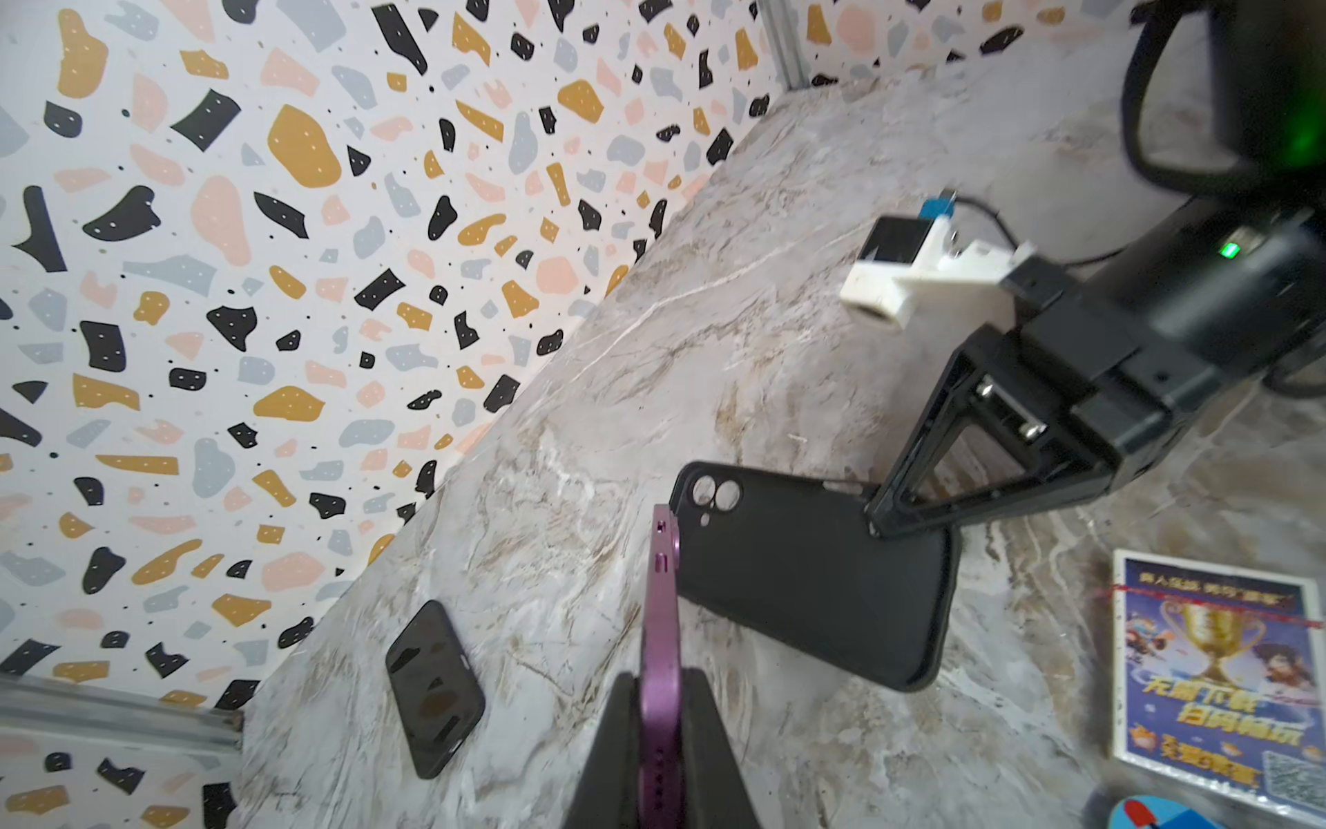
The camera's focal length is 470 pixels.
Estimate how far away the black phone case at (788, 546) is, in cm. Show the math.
True size ≈ 14.8 cm
Endpoints: (671, 497), (948, 614)
Apparent size = √((948 − 671)² + (614 − 497)²) = 301 px
Distance = focal length × true size ÷ apparent size = 470 × 14.8 ÷ 301 = 23.1 cm
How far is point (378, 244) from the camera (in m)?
0.532
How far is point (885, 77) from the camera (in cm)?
60.3
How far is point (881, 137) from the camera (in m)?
0.538
